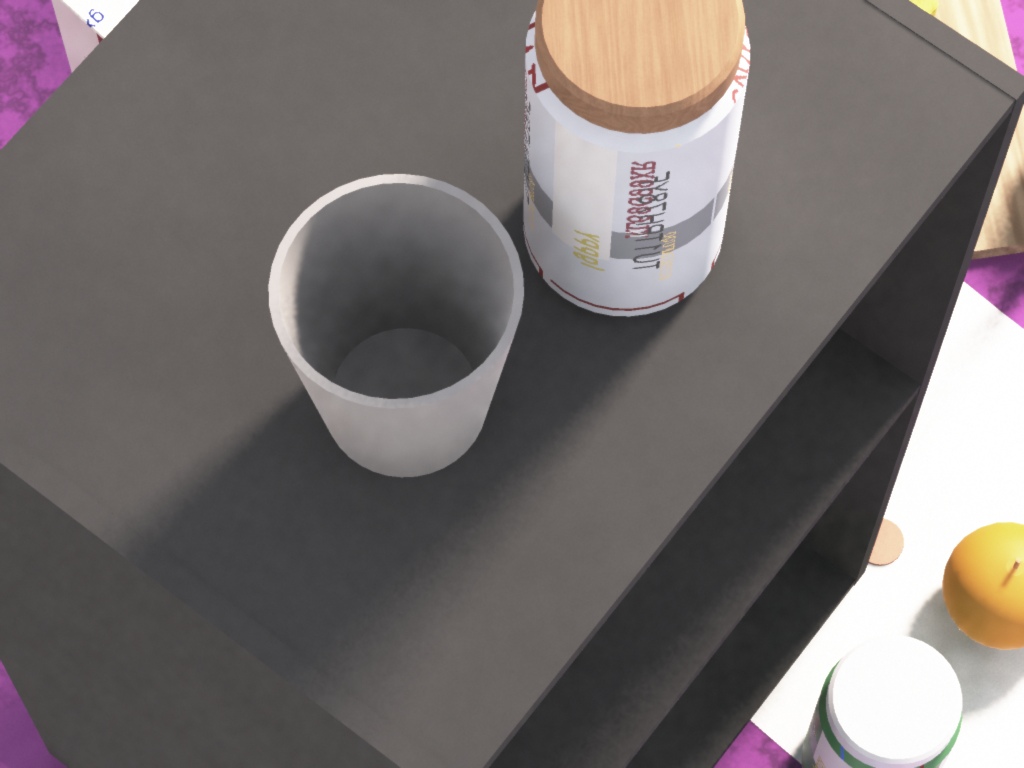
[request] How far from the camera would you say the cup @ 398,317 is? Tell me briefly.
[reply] 1.015 m, roughly.
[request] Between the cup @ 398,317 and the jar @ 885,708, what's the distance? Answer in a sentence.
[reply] That's roughly 0.472 m.
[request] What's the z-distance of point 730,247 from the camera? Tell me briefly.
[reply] About 1.037 m.
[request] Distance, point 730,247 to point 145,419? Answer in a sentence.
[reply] I'd say 0.201 m.
